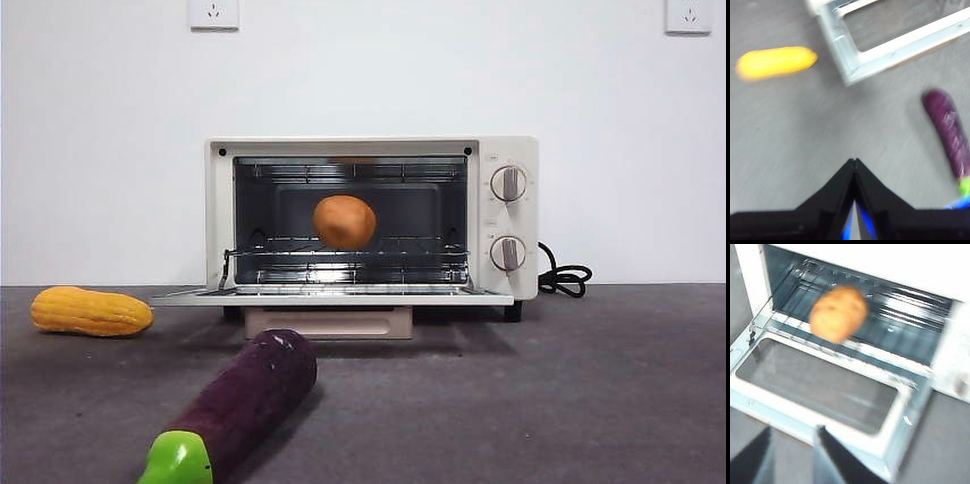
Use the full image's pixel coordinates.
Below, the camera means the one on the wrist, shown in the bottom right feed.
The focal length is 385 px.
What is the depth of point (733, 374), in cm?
55.4
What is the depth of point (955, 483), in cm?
48.6
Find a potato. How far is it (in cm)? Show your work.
Position in the image: (838, 313)
Endpoints: (816, 336), (860, 292)
Size in the image = sqrt((860 - 816)^2 + (336 - 292)^2) = 62 px
Actual size ≈ 7.9 cm
Distance = focal length * actual size / size in the image = 385 * 7.9 / 62 = 49.1 cm
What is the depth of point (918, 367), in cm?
52.4
